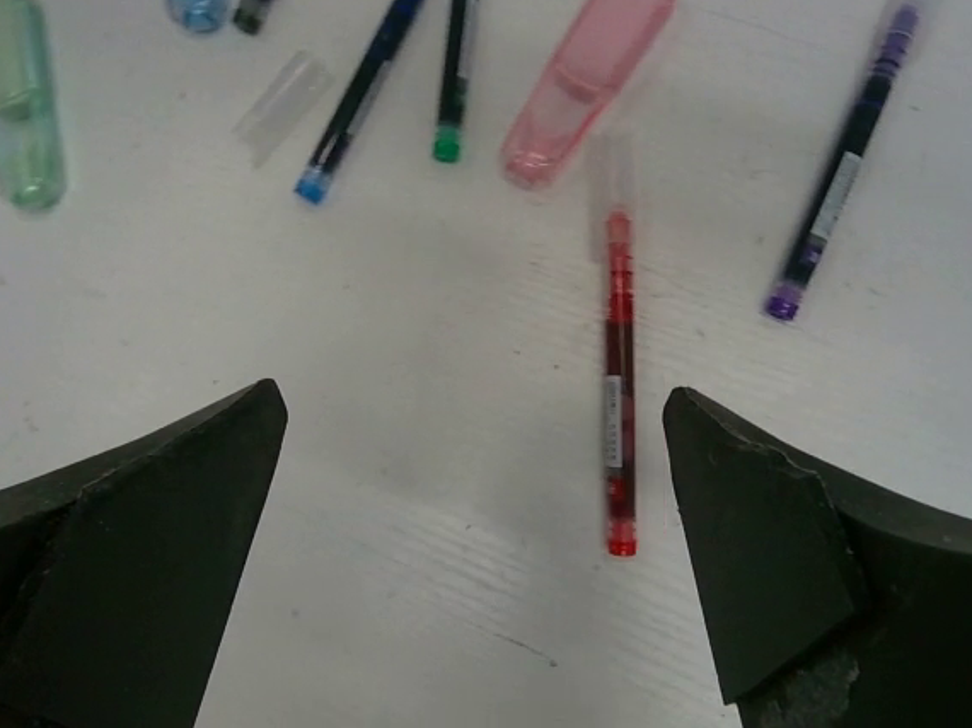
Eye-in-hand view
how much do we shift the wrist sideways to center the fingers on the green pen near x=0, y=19 Left: 18.4 centimeters.
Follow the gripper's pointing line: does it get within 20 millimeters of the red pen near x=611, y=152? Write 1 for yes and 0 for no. 0
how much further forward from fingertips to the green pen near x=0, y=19 16.6 centimeters.
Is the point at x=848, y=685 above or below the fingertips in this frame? Below.
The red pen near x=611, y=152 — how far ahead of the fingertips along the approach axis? 11.4 centimeters.
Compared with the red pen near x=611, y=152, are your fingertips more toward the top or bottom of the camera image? Bottom.
